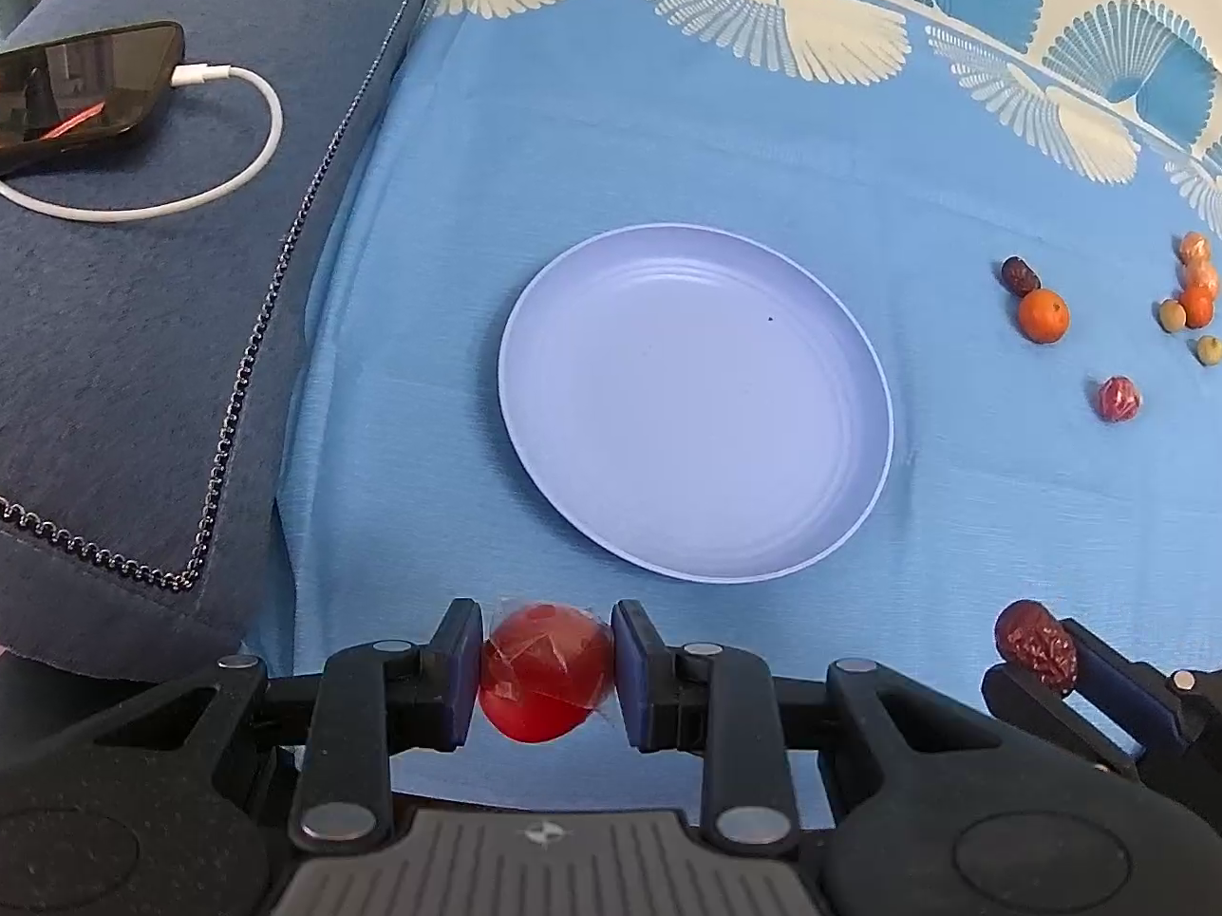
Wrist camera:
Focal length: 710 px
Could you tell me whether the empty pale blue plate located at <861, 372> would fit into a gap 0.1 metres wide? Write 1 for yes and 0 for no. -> 0
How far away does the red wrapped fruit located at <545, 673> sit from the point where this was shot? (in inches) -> 5.5
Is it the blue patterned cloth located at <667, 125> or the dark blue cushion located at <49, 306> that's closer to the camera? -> dark blue cushion
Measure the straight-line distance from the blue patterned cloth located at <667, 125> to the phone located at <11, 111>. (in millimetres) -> 404
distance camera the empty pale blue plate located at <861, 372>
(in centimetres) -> 35.6
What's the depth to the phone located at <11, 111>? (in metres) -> 0.194
